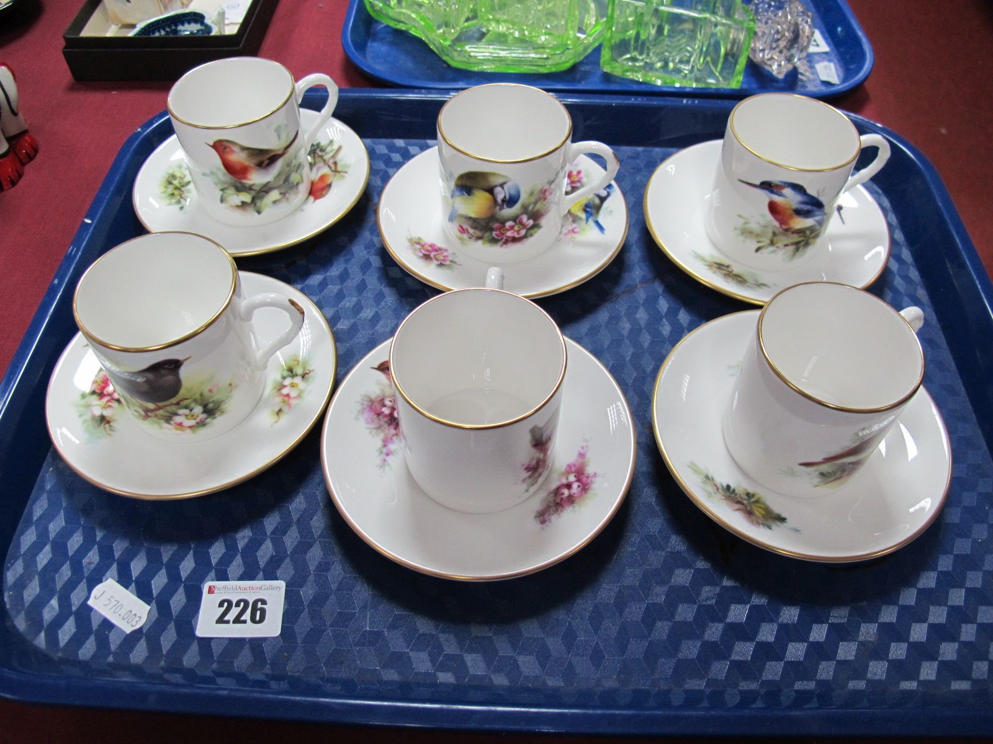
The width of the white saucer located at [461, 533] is 4.4 inches.
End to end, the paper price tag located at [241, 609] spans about 1.2 inches.
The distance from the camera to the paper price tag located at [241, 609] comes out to 14.4 inches.
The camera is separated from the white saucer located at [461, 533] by 14.2 inches.
